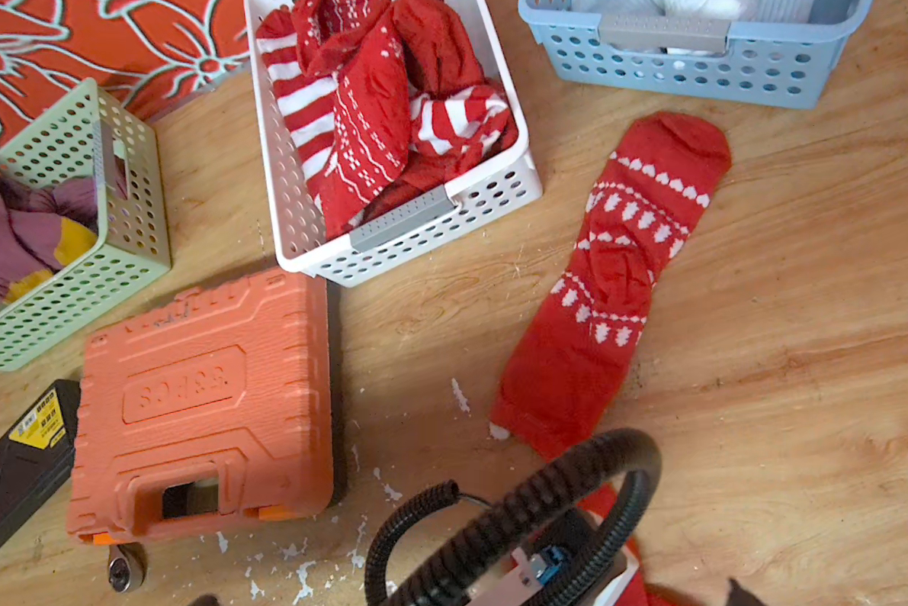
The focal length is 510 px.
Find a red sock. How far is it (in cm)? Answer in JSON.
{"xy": [565, 371], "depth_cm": 36.9}
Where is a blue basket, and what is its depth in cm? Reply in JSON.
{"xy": [768, 62], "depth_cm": 32.6}
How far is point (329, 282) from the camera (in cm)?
47.9
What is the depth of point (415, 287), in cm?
44.5
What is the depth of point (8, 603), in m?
0.536
